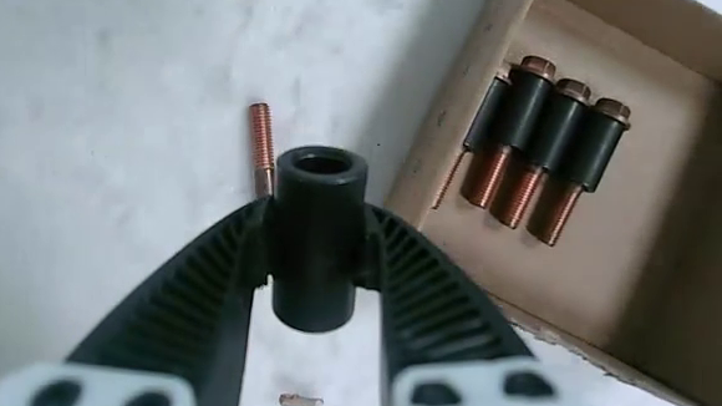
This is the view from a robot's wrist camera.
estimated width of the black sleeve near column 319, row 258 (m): 0.021
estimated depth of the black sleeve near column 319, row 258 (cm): 12.1
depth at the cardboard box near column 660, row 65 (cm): 28.1
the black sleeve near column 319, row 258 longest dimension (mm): 42
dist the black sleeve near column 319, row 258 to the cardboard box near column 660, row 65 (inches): 9.3
